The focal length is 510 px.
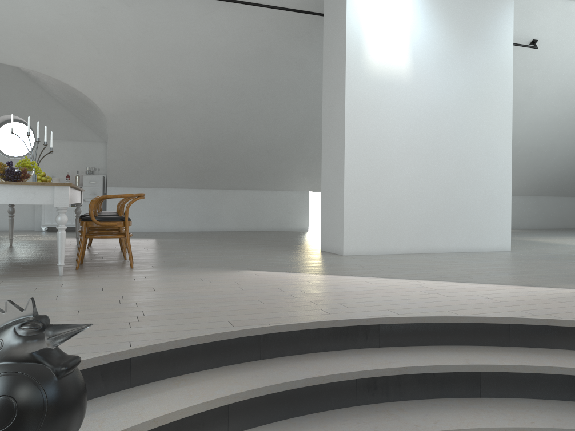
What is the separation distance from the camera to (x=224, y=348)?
2581mm

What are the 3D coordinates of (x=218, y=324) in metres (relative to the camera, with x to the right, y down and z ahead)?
(-0.37, 0.58, 2.73)

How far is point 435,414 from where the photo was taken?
2453mm

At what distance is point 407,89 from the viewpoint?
6593 mm

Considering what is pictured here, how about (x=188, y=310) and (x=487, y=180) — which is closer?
(x=188, y=310)

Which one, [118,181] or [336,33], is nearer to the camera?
[336,33]

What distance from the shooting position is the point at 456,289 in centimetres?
396

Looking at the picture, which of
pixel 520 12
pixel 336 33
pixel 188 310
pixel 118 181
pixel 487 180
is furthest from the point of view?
pixel 118 181

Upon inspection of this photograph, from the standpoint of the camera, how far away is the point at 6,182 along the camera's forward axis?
414 cm

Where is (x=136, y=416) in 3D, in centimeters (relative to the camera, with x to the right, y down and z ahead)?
(-58, 77, 198)

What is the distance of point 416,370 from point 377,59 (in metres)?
4.74

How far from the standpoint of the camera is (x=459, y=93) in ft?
22.5

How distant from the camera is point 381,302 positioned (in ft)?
11.1

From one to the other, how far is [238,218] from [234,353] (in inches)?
337

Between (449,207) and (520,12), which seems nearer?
(449,207)

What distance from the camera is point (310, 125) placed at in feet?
32.2

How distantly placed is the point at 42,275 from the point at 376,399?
3.16 metres

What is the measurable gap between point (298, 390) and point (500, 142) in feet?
19.3

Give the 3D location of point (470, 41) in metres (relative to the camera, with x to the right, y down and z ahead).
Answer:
(2.53, -2.41, 6.91)

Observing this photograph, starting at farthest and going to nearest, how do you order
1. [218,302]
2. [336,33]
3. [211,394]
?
[336,33]
[218,302]
[211,394]

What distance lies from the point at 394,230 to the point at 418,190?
64 cm

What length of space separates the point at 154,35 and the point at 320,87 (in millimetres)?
3031

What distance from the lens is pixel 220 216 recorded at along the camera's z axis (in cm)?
1098
